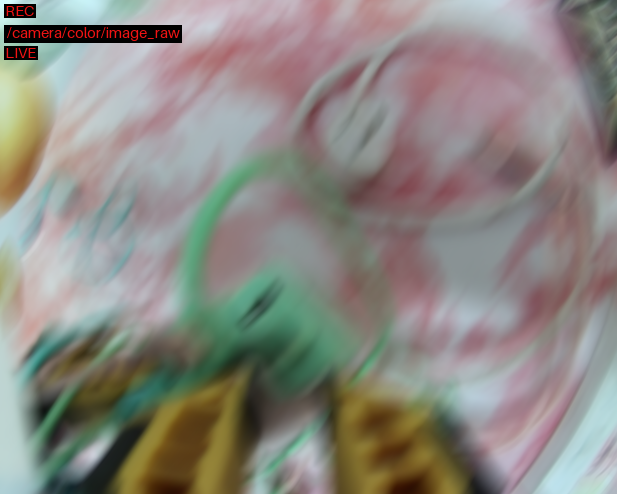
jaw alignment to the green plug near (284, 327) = Left: 0.4 centimeters / up: 1.4 centimeters
